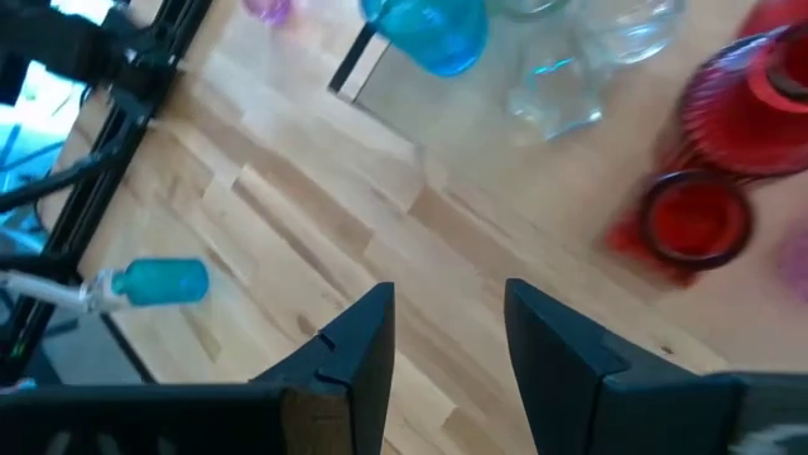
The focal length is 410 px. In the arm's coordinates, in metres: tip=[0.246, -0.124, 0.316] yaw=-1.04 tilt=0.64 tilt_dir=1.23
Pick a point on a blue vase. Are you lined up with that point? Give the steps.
Blue vase: at (436, 29)
Spot straight below the gripper: (565, 280)
Offset right in the image ≈ -0.048 m
Offset up in the image ≈ 0.150 m
Image right, in the arm's axes = (cos(yaw), sin(yaw)) = (cos(-1.04), sin(-1.04)) = (0.506, -0.862)
Image up, in the arm's axes = (-sin(yaw), cos(yaw)) = (0.862, 0.506)
Move = offset right × image right + offset up × image up = -0.048 × (0.506, -0.862) + 0.150 × (0.862, 0.506) = (0.105, 0.117) m
New position = tip + move = (0.246, -0.124) + (0.105, 0.117) = (0.351, -0.007) m
Length of the move = √(0.105² + 0.117²) = 0.157 m
Lined up (within 0.02 m)? 0.157 ≥ 0.02, so no
